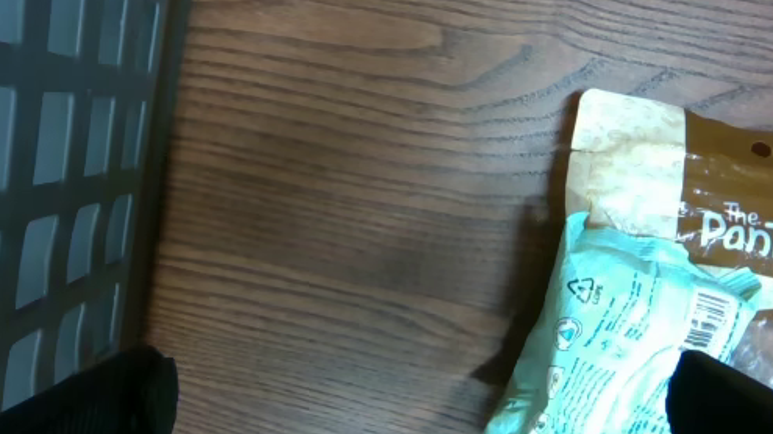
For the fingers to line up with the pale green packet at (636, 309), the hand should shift 81 mm to the right.
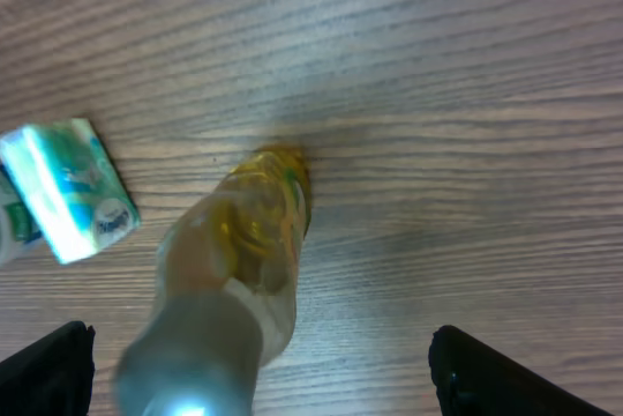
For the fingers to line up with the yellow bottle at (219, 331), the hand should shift 11 mm to the left.
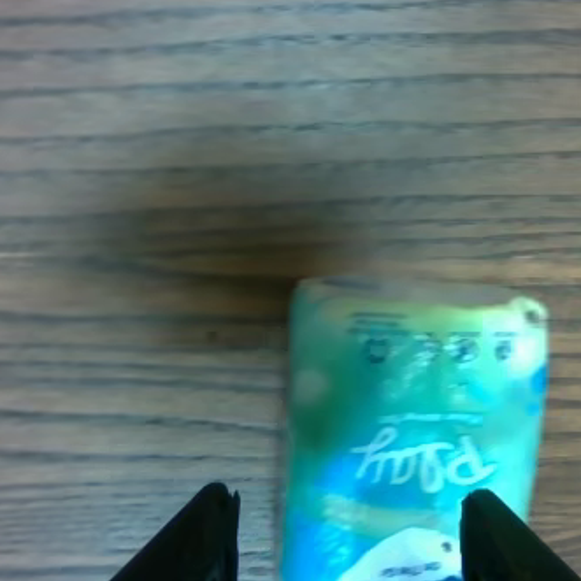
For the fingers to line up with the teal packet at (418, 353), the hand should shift 10 mm to the right.
